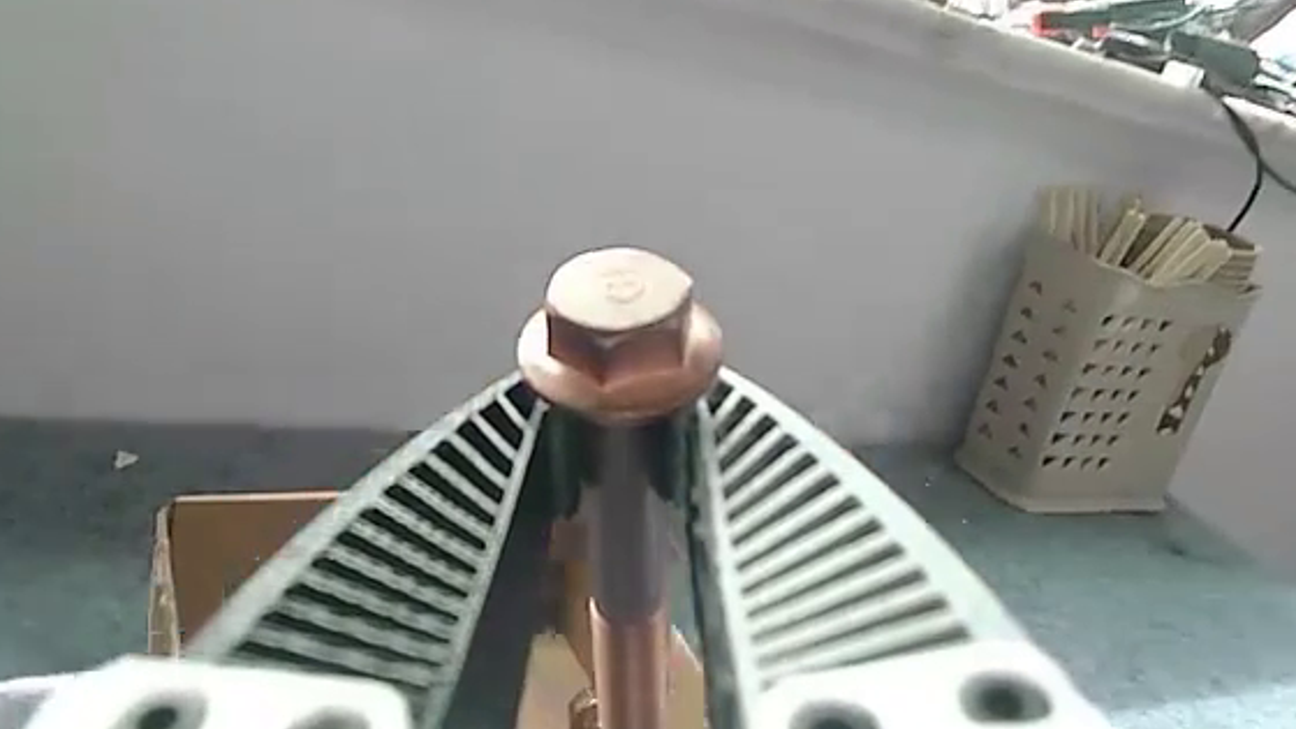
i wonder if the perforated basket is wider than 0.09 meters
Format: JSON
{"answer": true}
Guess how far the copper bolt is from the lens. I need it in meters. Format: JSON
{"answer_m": 0.111}
